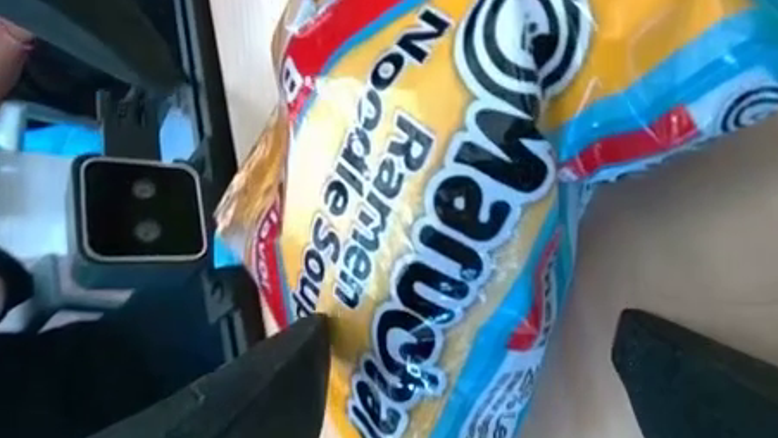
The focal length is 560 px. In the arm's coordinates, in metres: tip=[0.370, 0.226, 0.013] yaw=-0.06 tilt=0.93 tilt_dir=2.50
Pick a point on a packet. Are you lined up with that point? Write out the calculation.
Packet: pixel (513, 61)
Spot straight below the gripper: (486, 336)
Gap right in the image ≈ 0.028 m
Gap up in the image ≈ 0.040 m
Image right, in the arm's axes = (cos(yaw), sin(yaw)) = (cos(-0.06), sin(-0.06)) = (0.998, -0.060)
Image up, in the arm's axes = (-sin(yaw), cos(yaw)) = (0.060, 0.998)
Move = gap right × image right + gap up × image up = 0.028 × (0.998, -0.060) + 0.040 × (0.060, 0.998) = (0.030, 0.038) m
New position = tip + move = (0.370, 0.226) + (0.030, 0.038) = (0.400, 0.264) m
Length of the move = √(0.030² + 0.038²) = 0.048 m
Lined up (within 0.02 m)? 0.048 ≥ 0.02, so no
